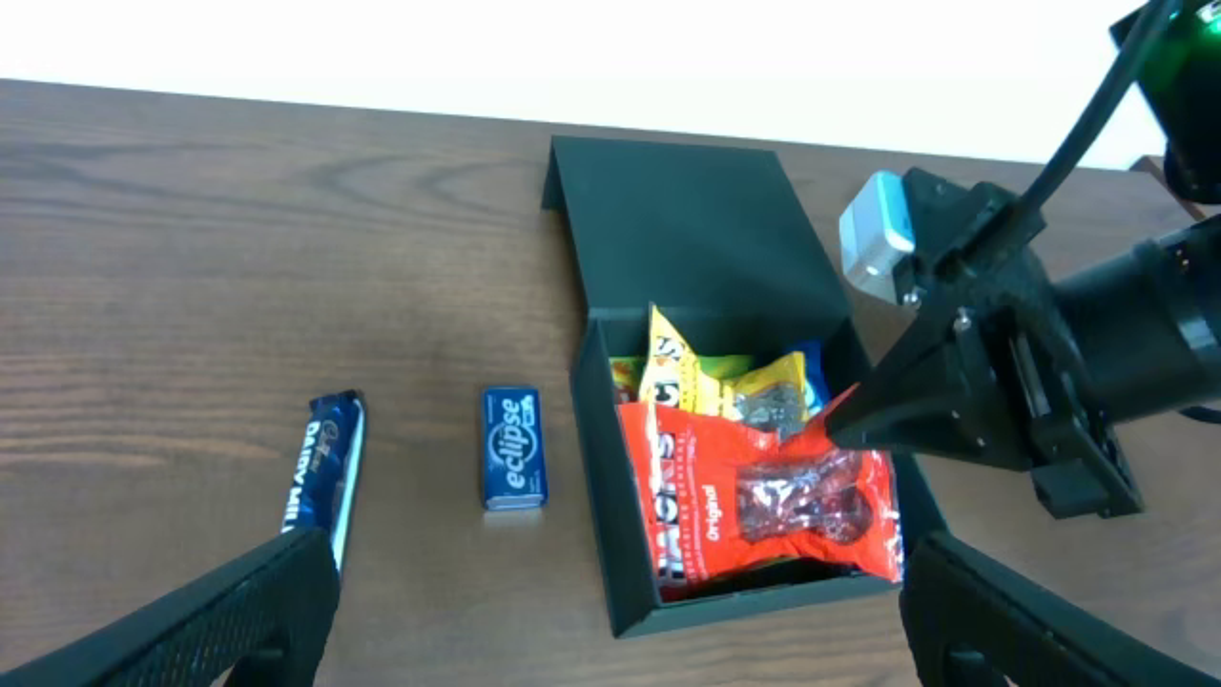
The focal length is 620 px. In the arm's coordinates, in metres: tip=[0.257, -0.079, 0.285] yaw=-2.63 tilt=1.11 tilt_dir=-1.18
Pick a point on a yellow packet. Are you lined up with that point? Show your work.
Yellow packet: pixel (756, 399)
Going straight down, the gripper lands: below the image
Error right in the image: about 0.155 m
Error up in the image: about 0.188 m
Image right, in the arm's axes = (cos(yaw), sin(yaw)) = (cos(-2.63), sin(-2.63)) = (-0.872, -0.490)
Image up, in the arm's axes = (-sin(yaw), cos(yaw)) = (0.490, -0.872)
Move = error right * image right + error up * image up = 0.155 * (-0.872, -0.490) + 0.188 * (0.490, -0.872) = (-0.043, -0.240) m
Goal = tip + move = (0.257, -0.079) + (-0.043, -0.240) = (0.214, -0.319) m
Length of the move = sqrt((-0.043)^2 + (-0.240)^2) = 0.244 m
Lined up (within 0.02 m)? 0.244 >= 0.02, so no
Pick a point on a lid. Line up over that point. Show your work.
Lid: pixel (689, 226)
Going straight down, the gripper lands: below the image
Error right in the image: about 0.107 m
Error up in the image: about 0.318 m
Image right, in the arm's axes = (cos(yaw), sin(yaw)) = (cos(-2.63), sin(-2.63)) = (-0.872, -0.490)
Image up, in the arm's axes = (-sin(yaw), cos(yaw)) = (0.490, -0.872)
Move = error right * image right + error up * image up = 0.107 * (-0.872, -0.490) + 0.318 * (0.490, -0.872) = (0.063, -0.330) m
Goal = tip + move = (0.257, -0.079) + (0.063, -0.330) = (0.320, -0.409) m
Length of the move = sqrt(0.063^2 + (-0.330)^2) = 0.336 m
Lined up already (within 0.02 m)? 0.336 >= 0.02, so no
